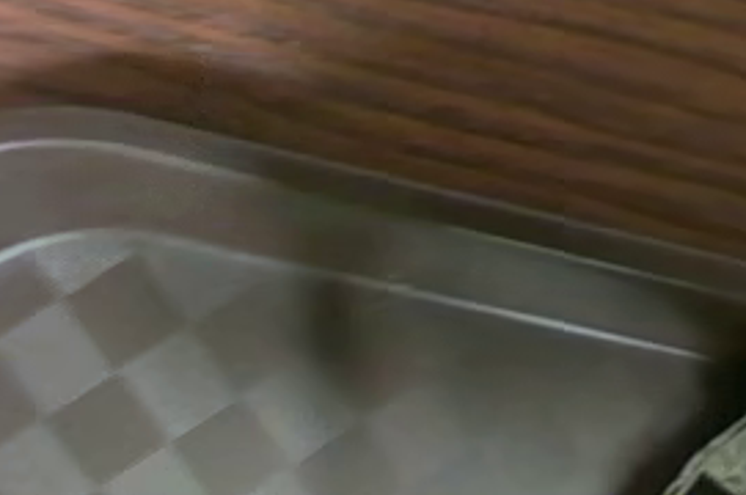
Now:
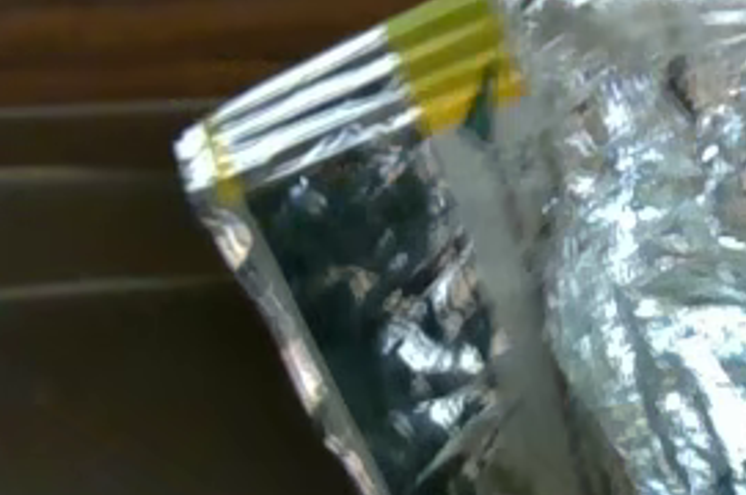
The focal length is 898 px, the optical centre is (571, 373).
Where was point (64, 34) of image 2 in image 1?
[513, 158]
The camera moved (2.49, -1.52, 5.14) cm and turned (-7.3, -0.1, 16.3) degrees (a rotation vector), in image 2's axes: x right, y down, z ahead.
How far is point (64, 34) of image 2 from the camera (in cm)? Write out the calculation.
Match in image 1: (513, 158)
Lens distortion: small
With the camera's turn undone = (513, 158) rotated by (7.3, 0.1, -16.3) degrees = (436, 60)
Shift in x = 436 − 64 = 372 px
Pixels from centre = 436 − 571 = -135 px
Depth = (focal length × move right − pixels from centre × move ahead) ÷ shift = (898 × 2.49 − (-135) × 5.14) ÷ 372 = (2236.02 − (-693.9)) ÷ 372 = 2929.92 ÷ 372 = 7.9 cm
